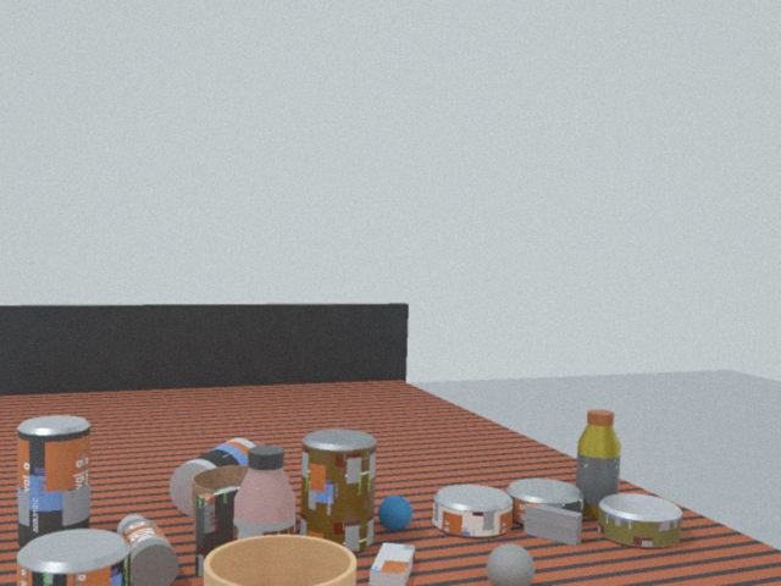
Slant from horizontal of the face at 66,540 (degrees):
0
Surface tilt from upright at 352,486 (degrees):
0
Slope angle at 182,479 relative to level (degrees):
90
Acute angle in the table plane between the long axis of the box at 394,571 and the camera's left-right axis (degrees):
81
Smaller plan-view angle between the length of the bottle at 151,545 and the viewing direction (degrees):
26
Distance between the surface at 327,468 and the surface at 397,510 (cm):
11
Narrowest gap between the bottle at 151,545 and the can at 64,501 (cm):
4
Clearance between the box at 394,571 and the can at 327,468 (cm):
2
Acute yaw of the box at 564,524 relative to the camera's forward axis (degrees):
56
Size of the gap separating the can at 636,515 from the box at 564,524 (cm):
3
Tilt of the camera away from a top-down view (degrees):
86
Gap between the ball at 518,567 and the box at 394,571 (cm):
7
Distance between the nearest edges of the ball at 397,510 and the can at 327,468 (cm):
2
